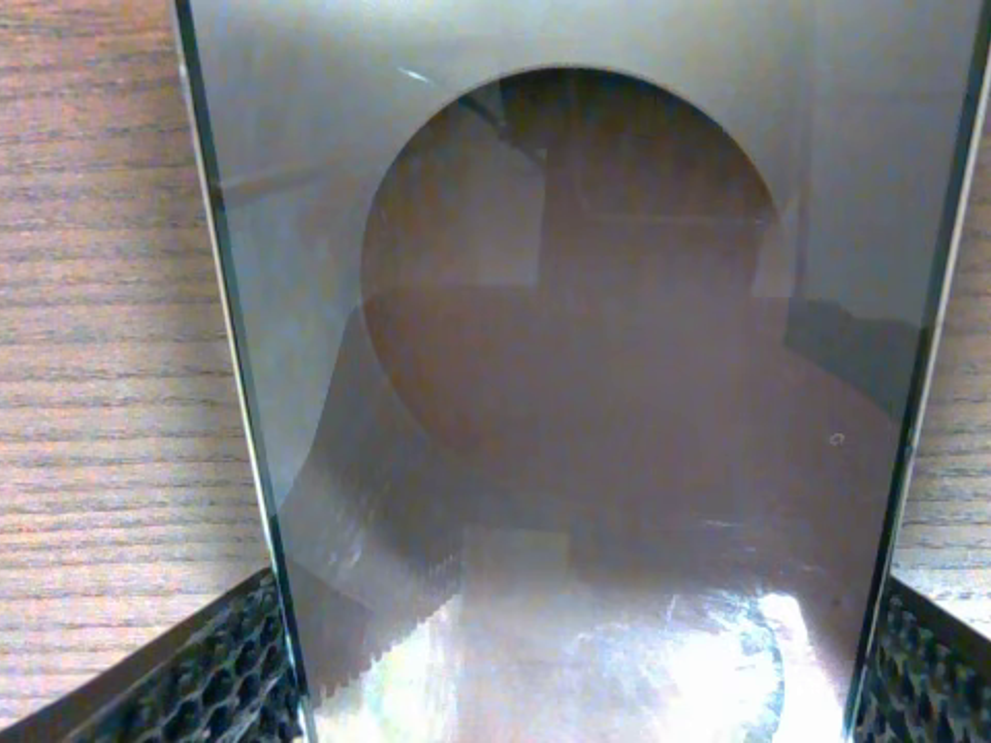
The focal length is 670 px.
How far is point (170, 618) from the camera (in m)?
0.099
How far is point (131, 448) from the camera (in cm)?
8.9
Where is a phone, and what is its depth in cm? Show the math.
Position in the image: (587, 213)
Edge pixels: (238, 370), (930, 370)
Size in pixels = 930 − 238 = 692 px
Real size ≈ 8.1 cm
Depth = focal length × real size / size in pixels = 670 × 8.1 / 692 = 7.8 cm
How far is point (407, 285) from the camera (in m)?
0.075
